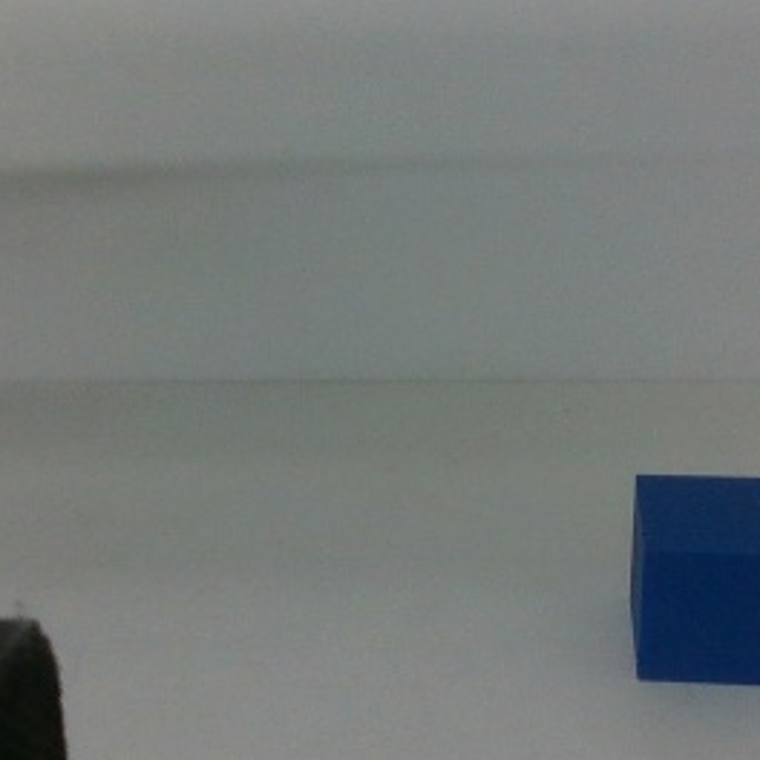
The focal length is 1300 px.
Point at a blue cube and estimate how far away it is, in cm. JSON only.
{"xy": [718, 542], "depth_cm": 41.3}
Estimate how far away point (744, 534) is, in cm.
41.9
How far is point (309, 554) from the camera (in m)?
0.52
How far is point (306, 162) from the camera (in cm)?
62.8
